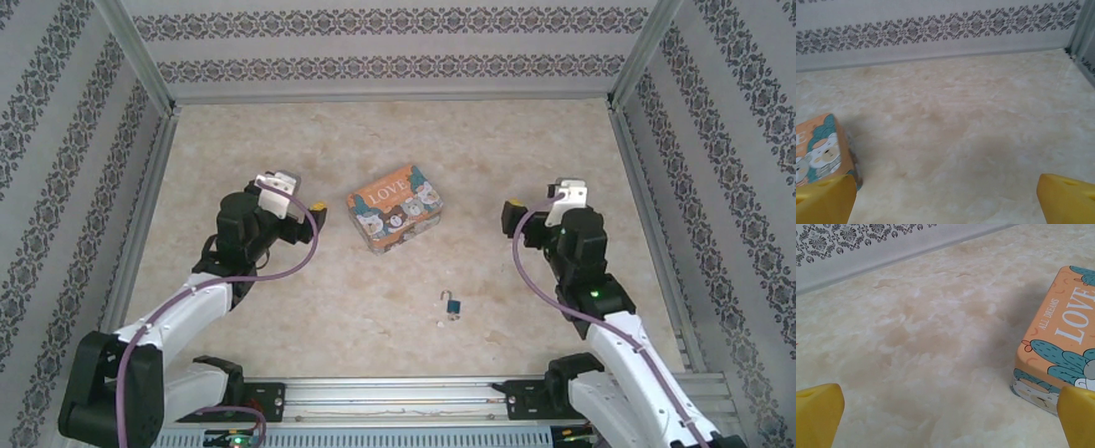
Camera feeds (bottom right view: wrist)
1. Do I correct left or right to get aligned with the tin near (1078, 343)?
Right
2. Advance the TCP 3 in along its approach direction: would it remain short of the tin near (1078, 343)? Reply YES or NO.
YES
